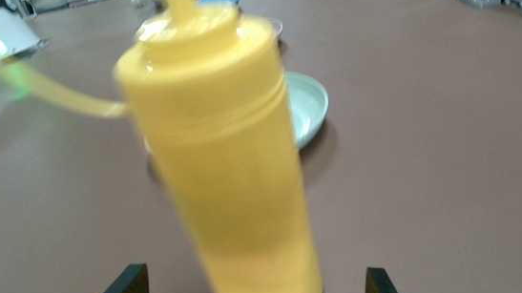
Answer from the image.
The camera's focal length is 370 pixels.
Along the gripper's pointing direction, how far is the fingertip plane from the mint-green plate near x=308, y=98? Roughly is fine. Answer in a sentence. Answer: The mint-green plate near x=308, y=98 is 27 cm ahead.
Where is the mint-green plate near x=308, y=98 left-right relative to the gripper fingers, and how far? Roughly is fine. Tell me briefly. Answer: Just about 4 cm to the right.
Aligning with the yellow mustard bottle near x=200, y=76. Lateral correction? Vertical correction? Roughly is fine. Answer in a sentence. Answer: Adjust 2 cm to the left and 9 cm up.
Compute the depth of the yellow mustard bottle in camera coordinates. Roughly is fine. Tell me briefly. Answer: Somewhere near 12 cm.
How far above or below the gripper's pointing line is the mint-green plate near x=308, y=98 in the wrist camera image? Roughly is fine. Answer in a sentence. Answer: It's 8 cm up.
